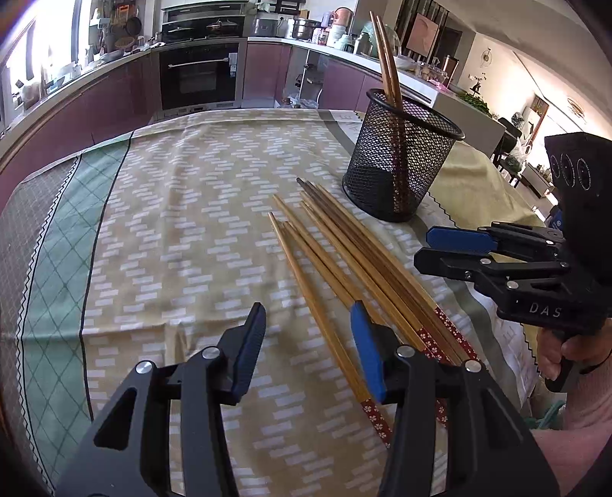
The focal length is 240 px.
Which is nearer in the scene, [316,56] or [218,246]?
[218,246]

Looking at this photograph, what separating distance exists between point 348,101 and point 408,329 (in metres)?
1.204

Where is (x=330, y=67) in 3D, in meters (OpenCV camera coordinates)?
(0.136, -1.062, 1.082)

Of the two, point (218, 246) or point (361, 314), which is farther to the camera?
point (218, 246)

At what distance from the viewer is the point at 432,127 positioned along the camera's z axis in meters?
0.130

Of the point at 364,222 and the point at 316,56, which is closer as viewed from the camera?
the point at 364,222

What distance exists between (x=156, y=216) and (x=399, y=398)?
198 mm

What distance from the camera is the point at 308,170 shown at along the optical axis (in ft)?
0.760

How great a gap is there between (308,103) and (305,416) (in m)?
1.794

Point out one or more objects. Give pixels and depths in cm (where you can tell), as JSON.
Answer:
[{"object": "black mesh holder", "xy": [402, 164]}, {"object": "patterned tablecloth", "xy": [172, 229], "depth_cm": 15.8}]

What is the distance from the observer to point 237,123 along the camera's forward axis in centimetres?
27.2

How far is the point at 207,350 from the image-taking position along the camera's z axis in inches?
2.98

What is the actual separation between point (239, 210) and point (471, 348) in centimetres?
21.6

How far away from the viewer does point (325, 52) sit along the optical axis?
103.6 cm

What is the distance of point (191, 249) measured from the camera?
0.498ft

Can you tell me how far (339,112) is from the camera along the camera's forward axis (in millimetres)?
340

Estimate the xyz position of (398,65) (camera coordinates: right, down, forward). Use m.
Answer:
(0.434, -0.869, 0.810)

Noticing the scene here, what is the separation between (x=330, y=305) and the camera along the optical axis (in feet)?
0.478
